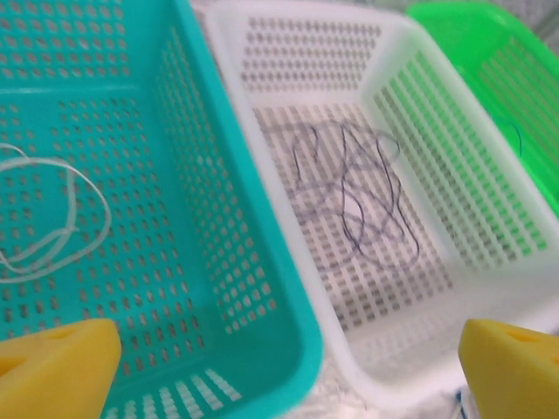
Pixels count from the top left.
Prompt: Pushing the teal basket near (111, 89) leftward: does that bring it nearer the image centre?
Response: No.

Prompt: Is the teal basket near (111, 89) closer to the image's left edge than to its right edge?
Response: Yes.

